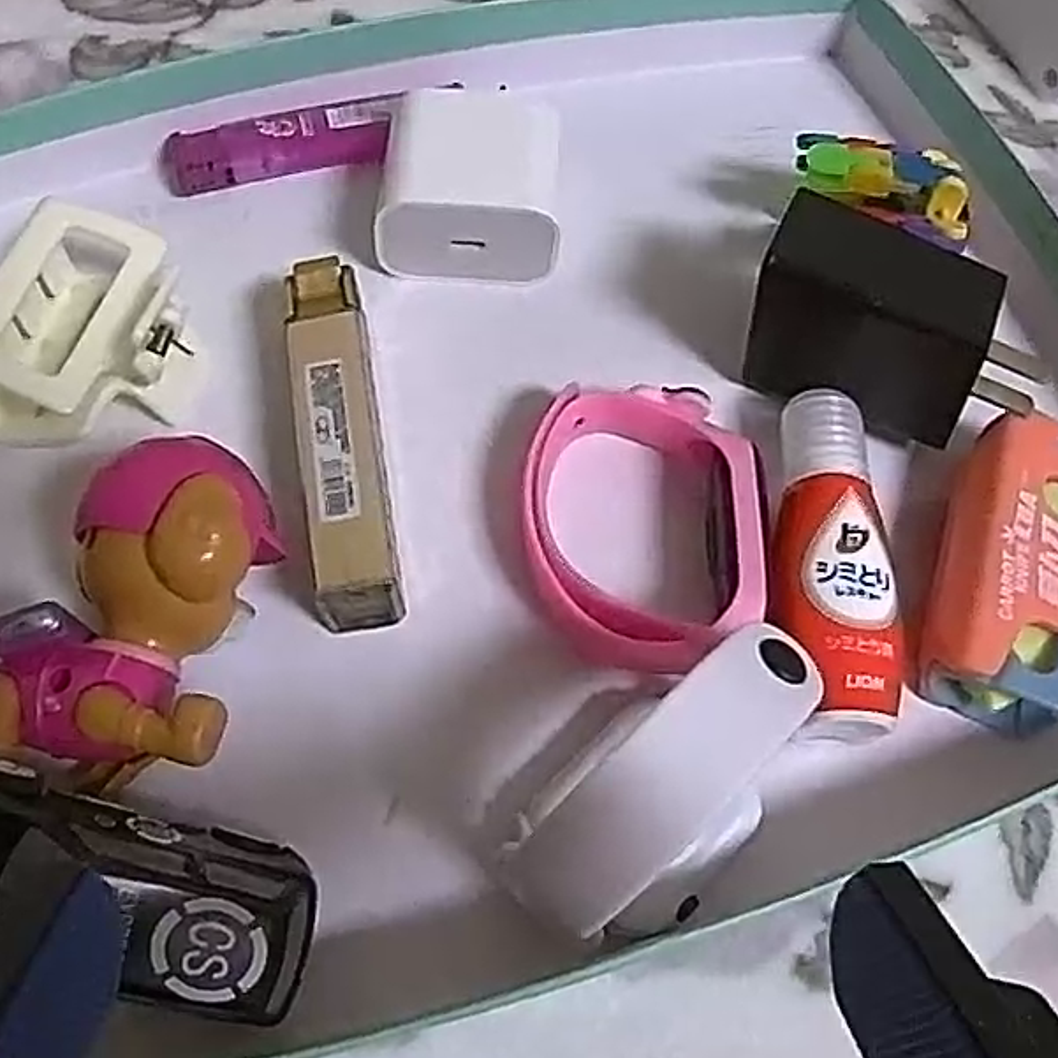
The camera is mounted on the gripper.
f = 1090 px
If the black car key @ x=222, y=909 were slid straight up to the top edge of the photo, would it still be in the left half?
Yes.
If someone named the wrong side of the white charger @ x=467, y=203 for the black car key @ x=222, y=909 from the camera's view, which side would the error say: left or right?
Right.
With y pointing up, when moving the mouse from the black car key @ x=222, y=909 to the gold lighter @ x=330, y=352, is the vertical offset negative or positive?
Positive.
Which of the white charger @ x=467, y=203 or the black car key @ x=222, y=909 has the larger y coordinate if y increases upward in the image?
The white charger.
